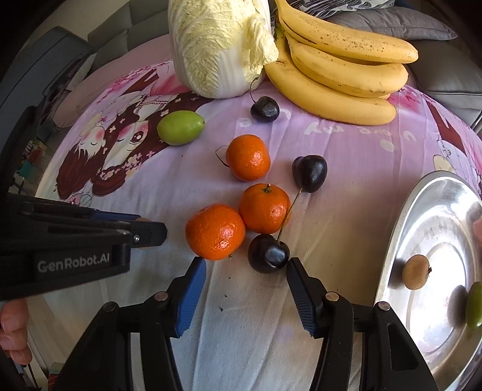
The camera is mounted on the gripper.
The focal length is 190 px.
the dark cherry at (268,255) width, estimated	25 mm
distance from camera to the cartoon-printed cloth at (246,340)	104 mm
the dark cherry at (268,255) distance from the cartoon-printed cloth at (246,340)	62 mm
